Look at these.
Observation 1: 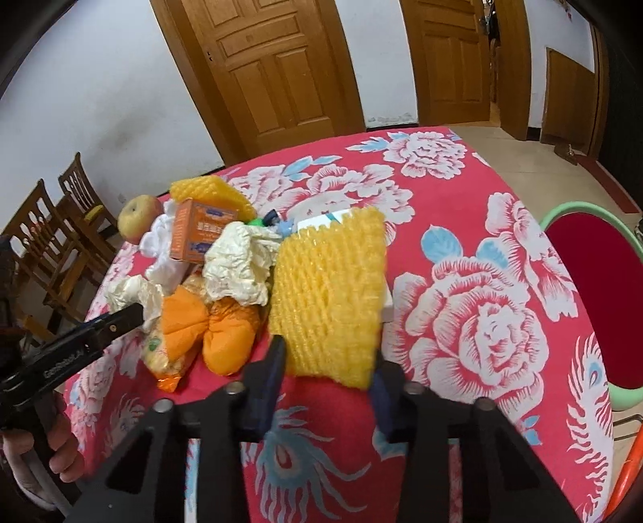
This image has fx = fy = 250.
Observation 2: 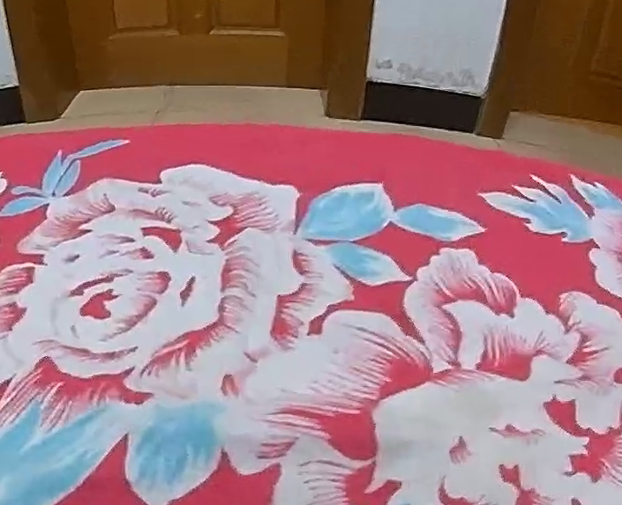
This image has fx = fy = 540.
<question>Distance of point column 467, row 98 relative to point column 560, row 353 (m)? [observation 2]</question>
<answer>1.486 metres</answer>
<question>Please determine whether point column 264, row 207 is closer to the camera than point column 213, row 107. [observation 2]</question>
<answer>yep</answer>
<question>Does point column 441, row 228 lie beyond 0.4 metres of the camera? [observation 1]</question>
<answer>nope</answer>
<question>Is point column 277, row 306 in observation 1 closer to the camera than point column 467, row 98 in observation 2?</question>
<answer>yep</answer>
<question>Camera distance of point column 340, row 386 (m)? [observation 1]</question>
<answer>0.125 metres</answer>
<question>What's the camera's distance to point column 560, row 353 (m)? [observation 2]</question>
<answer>0.168 metres</answer>
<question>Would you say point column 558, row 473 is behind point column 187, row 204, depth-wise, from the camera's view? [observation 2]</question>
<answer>nope</answer>
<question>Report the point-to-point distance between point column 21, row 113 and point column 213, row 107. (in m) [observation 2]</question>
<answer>0.582 metres</answer>
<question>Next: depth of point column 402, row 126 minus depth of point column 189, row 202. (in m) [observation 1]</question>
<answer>1.159 metres</answer>
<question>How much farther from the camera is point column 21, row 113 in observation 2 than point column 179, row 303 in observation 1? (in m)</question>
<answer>1.301 metres</answer>
